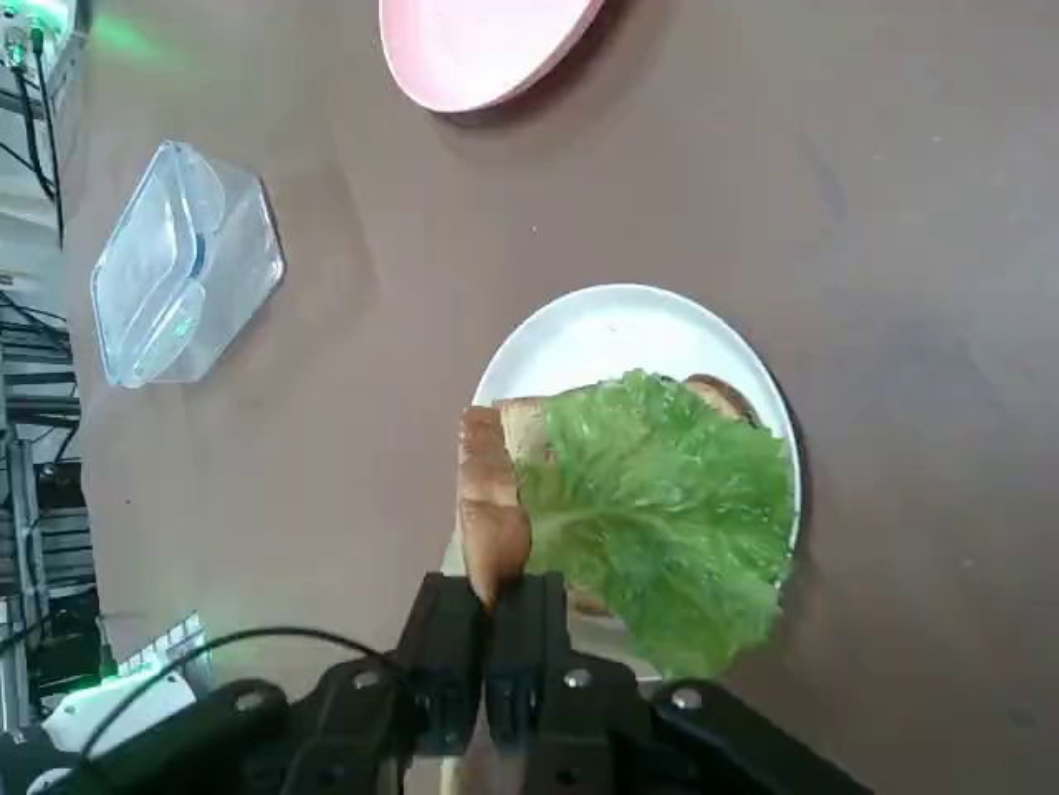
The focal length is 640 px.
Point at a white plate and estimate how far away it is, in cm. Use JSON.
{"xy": [621, 325], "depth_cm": 31.8}
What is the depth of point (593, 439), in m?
0.29
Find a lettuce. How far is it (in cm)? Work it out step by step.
Location: (670, 515)
Edges: (534, 454), (780, 587)
Apparent span = sqrt((780 - 534)^2 + (587 - 454)^2) = 280 px
True span ≈ 12.4 cm
Distance = focal length * true span / apparent span = 640 * 12.4 / 280 = 28.3 cm
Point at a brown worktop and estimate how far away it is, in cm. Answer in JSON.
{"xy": [927, 199], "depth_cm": 24.3}
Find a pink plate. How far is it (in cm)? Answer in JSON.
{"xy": [483, 47], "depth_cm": 38.8}
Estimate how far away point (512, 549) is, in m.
0.15
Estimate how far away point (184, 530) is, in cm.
63.4
